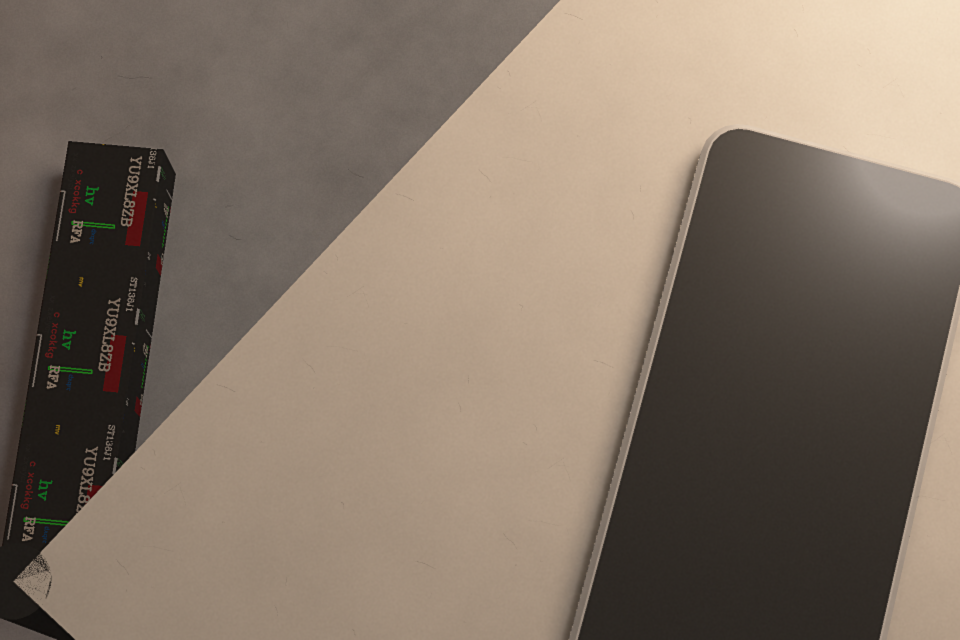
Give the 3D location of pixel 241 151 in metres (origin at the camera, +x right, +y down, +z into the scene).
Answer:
(-0.115, -0.081, 0.865)

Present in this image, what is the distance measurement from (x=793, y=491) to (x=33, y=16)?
561 millimetres

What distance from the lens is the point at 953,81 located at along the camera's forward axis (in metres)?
0.487

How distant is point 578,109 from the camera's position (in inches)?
19.12

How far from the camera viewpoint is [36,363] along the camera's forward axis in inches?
31.55

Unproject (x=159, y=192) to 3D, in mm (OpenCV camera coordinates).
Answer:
(-148, -59, 828)

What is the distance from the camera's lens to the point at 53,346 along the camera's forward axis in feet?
2.636

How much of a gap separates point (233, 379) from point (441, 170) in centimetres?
7.9

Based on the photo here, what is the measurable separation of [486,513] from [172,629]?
8.4cm

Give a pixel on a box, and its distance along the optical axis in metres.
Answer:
(91, 335), 0.805 metres

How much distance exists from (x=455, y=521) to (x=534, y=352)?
4.9 cm

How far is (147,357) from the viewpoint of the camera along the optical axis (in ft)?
2.737

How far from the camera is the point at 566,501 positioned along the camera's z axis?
0.458 m

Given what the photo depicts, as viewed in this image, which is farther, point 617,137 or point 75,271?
point 75,271

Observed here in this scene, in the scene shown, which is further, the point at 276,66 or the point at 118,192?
the point at 276,66

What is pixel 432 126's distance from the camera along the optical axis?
86.8cm

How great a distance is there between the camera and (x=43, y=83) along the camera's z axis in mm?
874

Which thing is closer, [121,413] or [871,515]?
[871,515]
